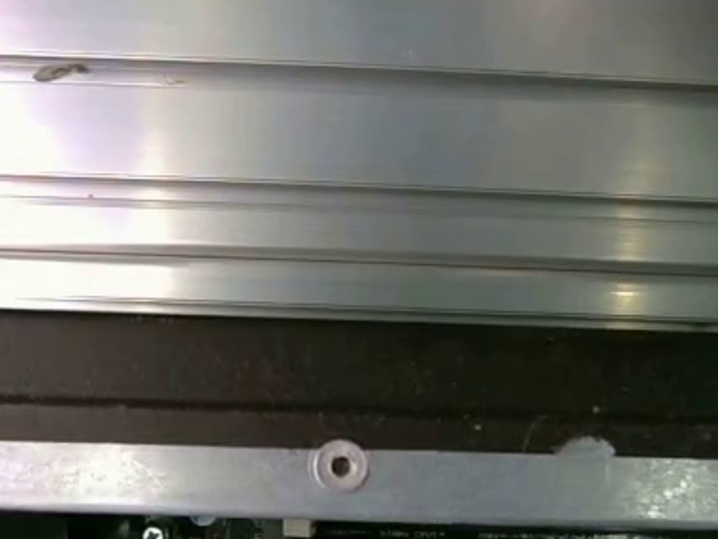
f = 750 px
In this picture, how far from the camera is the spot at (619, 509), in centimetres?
6.9 centimetres.
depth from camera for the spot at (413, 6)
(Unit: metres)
0.260 metres.
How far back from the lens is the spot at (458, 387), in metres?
0.070 metres.
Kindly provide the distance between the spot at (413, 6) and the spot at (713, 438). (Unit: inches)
8.5 inches.
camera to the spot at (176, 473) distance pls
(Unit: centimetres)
6.7 centimetres.
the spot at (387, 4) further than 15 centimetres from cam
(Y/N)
Y.
